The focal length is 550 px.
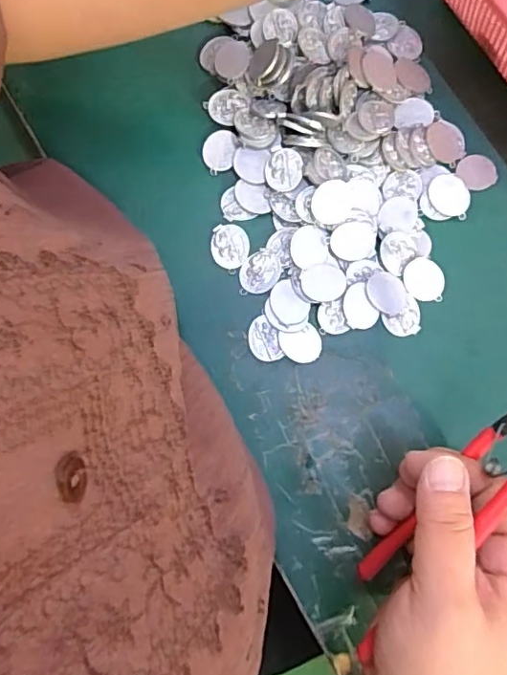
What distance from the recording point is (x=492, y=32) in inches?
11.10

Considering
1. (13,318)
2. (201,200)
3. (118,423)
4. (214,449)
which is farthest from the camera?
(201,200)

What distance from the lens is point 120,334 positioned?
0.669ft

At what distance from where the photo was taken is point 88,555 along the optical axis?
0.17m

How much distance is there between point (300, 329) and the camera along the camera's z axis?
30.3cm

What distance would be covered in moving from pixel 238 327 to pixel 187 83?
0.15 metres

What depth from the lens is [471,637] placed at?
0.687 ft

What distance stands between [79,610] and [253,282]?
0.18m

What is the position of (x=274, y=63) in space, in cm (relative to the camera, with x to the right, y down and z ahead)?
(1.2, -16.0, 29.5)

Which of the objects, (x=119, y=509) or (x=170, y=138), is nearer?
(x=119, y=509)

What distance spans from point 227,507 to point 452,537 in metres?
0.09

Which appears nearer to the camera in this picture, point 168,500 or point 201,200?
point 168,500

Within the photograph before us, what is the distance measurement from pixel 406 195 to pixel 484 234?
5.2 centimetres

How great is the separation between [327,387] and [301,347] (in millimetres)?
26

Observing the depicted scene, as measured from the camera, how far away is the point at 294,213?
301mm

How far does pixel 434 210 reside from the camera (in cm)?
30.4

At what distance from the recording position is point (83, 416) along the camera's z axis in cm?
17.9

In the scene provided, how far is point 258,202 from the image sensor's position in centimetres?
30.7

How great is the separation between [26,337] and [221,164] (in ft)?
0.59

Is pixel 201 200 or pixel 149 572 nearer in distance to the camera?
pixel 149 572

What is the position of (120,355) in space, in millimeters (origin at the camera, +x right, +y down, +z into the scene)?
(-46, 4, 200)

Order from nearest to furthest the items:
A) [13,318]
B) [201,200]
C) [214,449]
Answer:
1. [13,318]
2. [214,449]
3. [201,200]

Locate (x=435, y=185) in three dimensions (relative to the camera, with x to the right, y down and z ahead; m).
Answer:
(0.106, -0.091, 0.303)
